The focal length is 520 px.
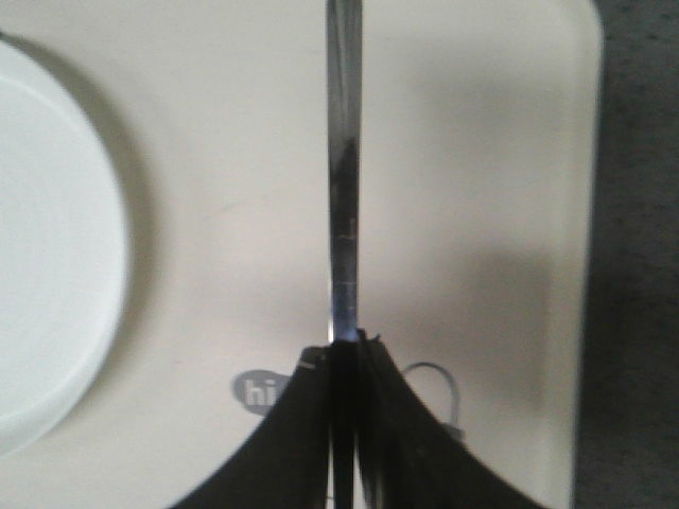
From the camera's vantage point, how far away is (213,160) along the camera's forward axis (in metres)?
0.219

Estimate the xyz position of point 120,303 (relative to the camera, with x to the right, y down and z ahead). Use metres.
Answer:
(-0.089, 0.025, 0.217)

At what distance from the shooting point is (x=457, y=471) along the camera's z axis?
6.8cm

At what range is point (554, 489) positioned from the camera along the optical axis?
191mm

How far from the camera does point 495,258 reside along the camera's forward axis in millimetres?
202

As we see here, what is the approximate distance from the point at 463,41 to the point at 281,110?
77 millimetres

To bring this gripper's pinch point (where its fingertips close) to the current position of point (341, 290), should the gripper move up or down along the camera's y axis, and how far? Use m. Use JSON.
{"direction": "up", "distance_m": 0.022}

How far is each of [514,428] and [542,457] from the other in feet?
0.046

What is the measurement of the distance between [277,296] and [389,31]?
0.381ft

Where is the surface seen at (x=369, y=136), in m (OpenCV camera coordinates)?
(0.013, -0.043, 0.211)

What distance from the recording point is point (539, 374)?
7.83 inches

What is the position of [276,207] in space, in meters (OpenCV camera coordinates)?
(-0.025, -0.014, 0.215)

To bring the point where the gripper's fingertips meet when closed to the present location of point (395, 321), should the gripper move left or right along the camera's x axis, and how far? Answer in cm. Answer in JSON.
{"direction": "right", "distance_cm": 2.0}

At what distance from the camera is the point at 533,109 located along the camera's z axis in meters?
0.202

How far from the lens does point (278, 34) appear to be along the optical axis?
0.712 feet

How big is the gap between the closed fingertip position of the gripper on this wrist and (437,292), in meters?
0.097

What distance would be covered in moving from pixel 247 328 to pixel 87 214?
0.083 metres

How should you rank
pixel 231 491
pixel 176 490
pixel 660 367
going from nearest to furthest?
1. pixel 231 491
2. pixel 660 367
3. pixel 176 490

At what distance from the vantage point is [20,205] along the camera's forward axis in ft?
0.746

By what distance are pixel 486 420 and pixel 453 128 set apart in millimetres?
113

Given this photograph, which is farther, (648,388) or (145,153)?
(145,153)

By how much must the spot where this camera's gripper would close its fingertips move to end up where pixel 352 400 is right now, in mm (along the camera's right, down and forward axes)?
(0, 1, -8)

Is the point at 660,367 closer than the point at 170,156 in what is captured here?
Yes

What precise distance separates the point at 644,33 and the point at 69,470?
0.291 meters

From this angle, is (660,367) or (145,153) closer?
(660,367)

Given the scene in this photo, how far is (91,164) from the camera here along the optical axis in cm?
21.7

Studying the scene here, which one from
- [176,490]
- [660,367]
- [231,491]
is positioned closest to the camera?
[231,491]
